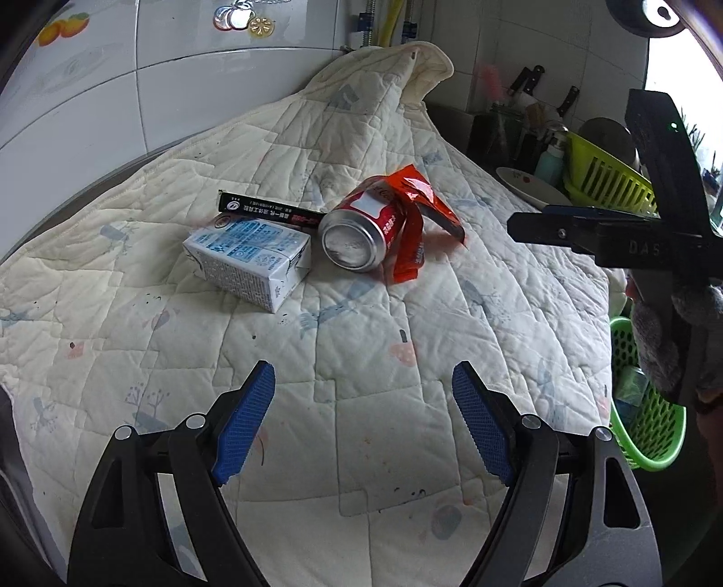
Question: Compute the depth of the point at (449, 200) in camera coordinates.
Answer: about 39.6 cm

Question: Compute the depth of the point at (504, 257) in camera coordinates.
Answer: about 31.1 cm

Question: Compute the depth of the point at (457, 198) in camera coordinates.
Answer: about 40.1 cm

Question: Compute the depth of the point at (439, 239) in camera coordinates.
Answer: about 31.9 cm

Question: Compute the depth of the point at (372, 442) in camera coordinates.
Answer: about 15.8 cm

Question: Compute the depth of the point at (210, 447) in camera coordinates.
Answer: about 6.3 cm

